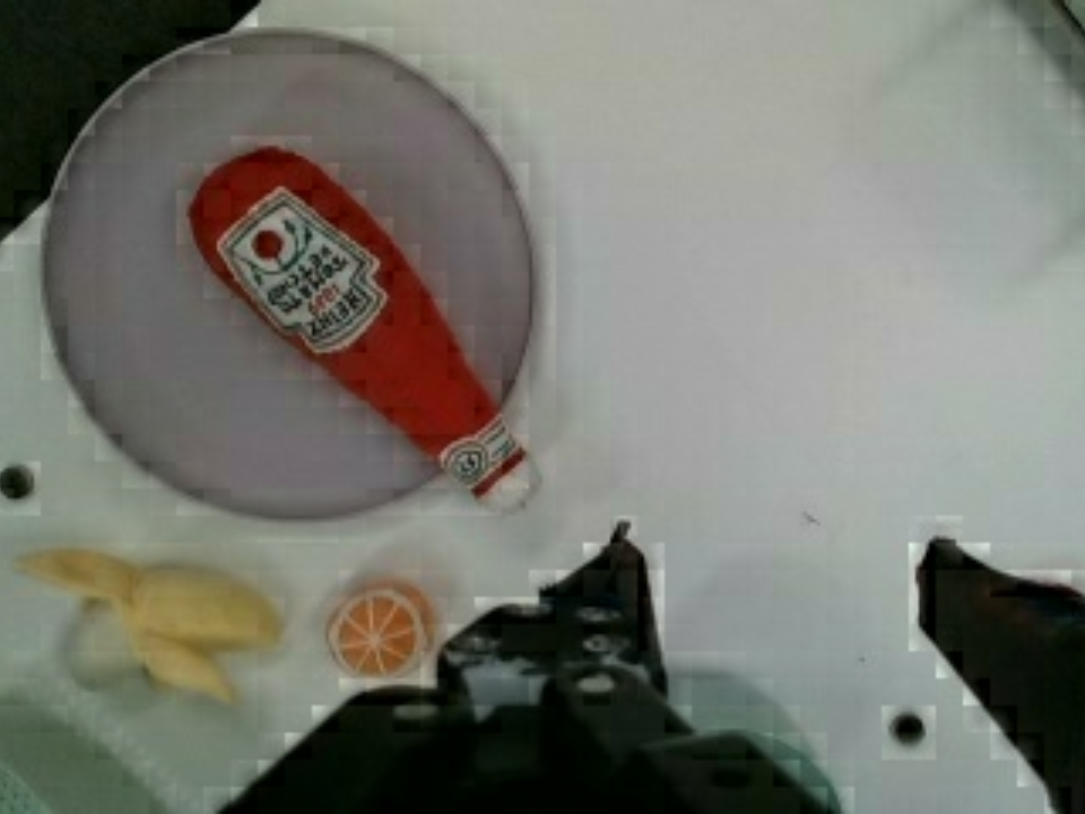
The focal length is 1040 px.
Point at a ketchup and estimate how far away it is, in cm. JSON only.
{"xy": [344, 334], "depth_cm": 48.2}
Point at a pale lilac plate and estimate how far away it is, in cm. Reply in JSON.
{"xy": [137, 371], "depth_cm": 51.5}
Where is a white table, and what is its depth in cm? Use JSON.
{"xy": [869, 256], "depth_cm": 52.8}
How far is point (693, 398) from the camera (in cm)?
52.6
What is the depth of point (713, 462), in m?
0.525
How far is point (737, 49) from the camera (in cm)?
52.6
